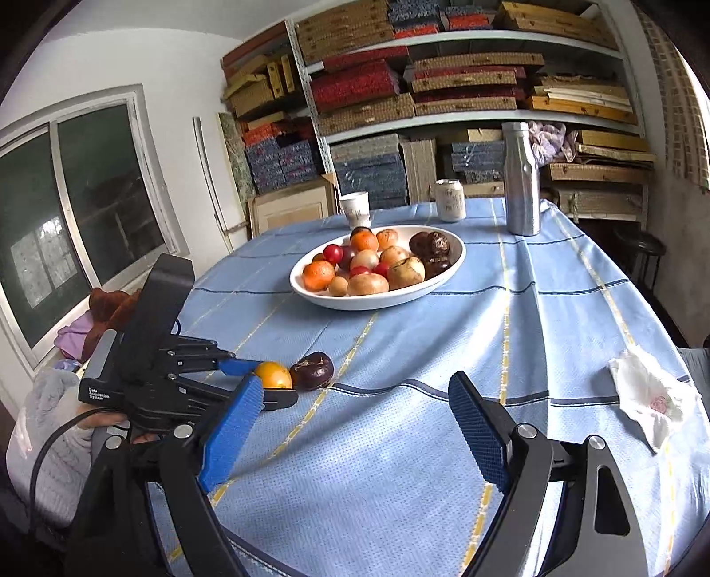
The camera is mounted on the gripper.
Work out how far the spot at pixel (352, 143) is from the camera's viewpoint. A rough figure will do. Spell it out. One hundred thirty-three centimetres
Estimate, in the real 3D scene, the distance from the spot at pixel (236, 515) to the spot at pixel (352, 143). A rough figure will do. Spell it out. One hundred fifty-eight centimetres
I'd like to know which is nearer the camera: the spot at pixel (236, 515) or the spot at pixel (501, 418). The spot at pixel (501, 418)
Measured from the camera, is the spot at pixel (287, 86) farther than the spot at pixel (402, 318)? Write 1 for yes and 0 for no. 1
Camera distance of the spot at pixel (310, 272)? A rough figure will do. Spell it out. Thirty-seven centimetres
Camera distance of the spot at pixel (523, 275)? A rough figure will do. Spell it out. Thirty-one centimetres
